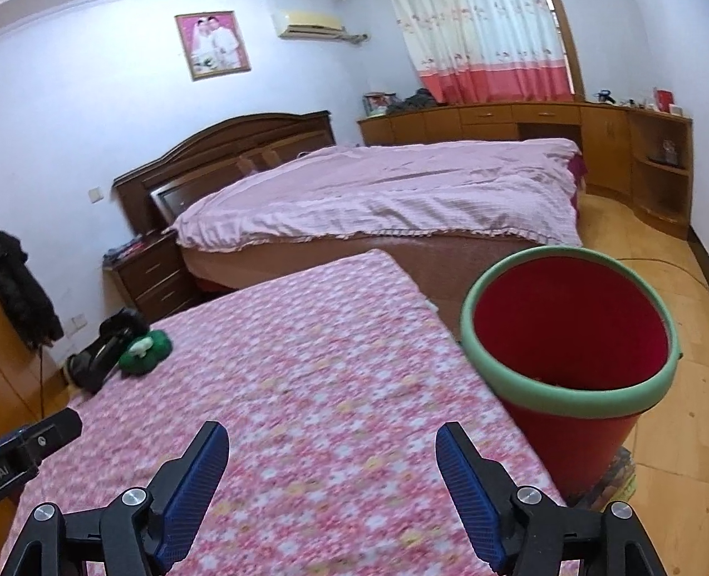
Give me the range from the camera to the point at column 68, row 186.
(A) 35.1 cm
(B) 17.0 cm
(C) 72.5 cm
(D) 150.0 cm
Answer:
D
How far off is the point at column 237, row 518 from whoever took this picture?
(A) 19.7 cm
(B) 9.9 cm
Answer:
A
Distance, the point at column 231, row 229 to the point at column 68, row 186?
(A) 341.7 cm
(B) 121.5 cm
(C) 203.8 cm
Answer:
B
Depth-wise, the point at column 231, row 229 or the point at column 389, row 422: which comes first?
(A) the point at column 389, row 422
(B) the point at column 231, row 229
Answer:
A
